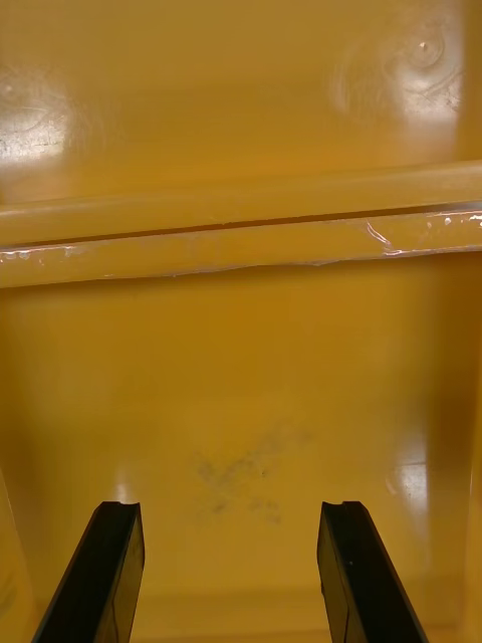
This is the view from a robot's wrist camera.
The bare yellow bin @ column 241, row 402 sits 240 millimeters from the camera.
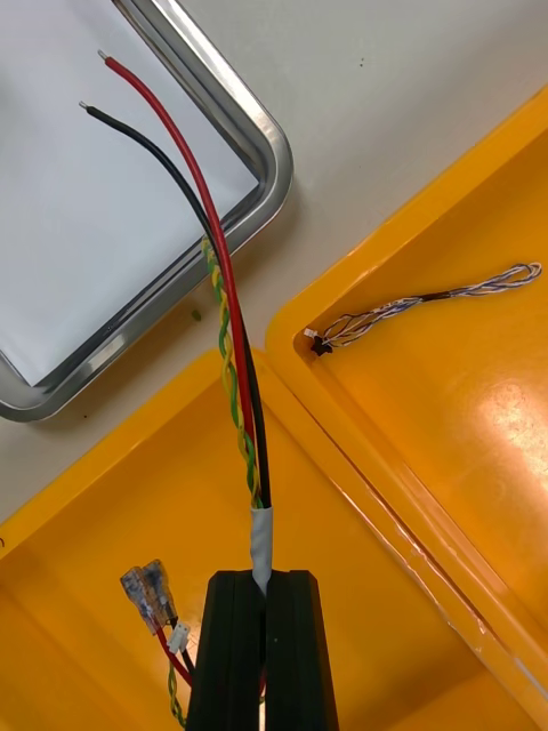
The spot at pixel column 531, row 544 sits 324 millimeters from the camera.
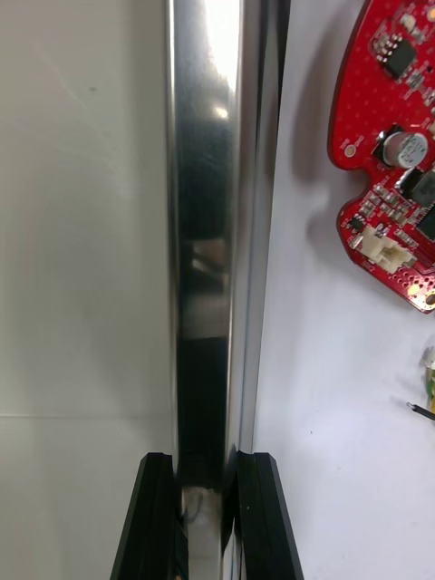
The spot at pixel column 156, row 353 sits 100 millimeters from the camera.
